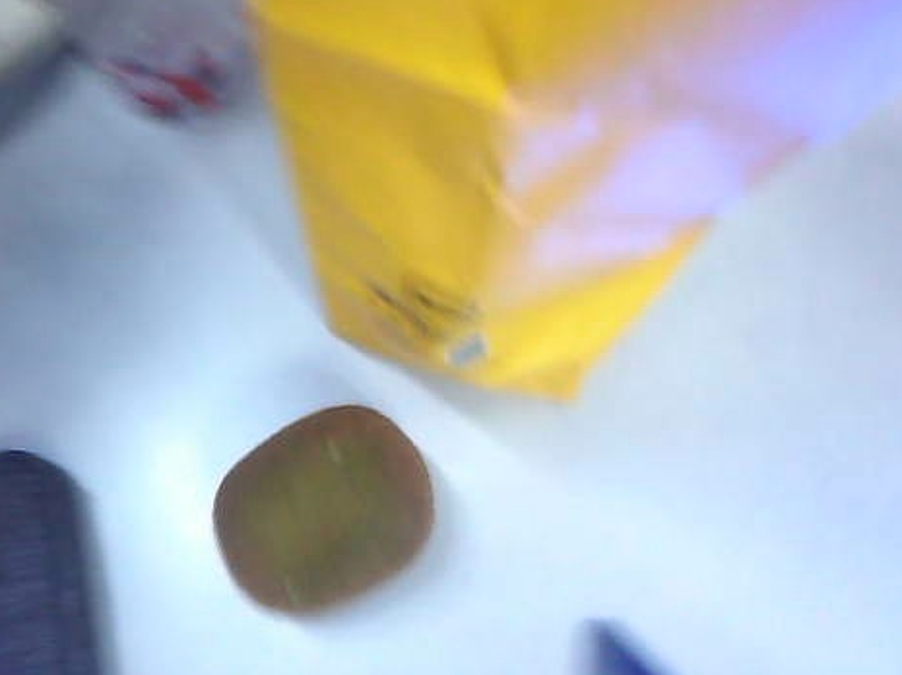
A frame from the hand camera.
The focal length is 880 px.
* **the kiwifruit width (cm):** 7.3
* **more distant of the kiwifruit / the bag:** kiwifruit
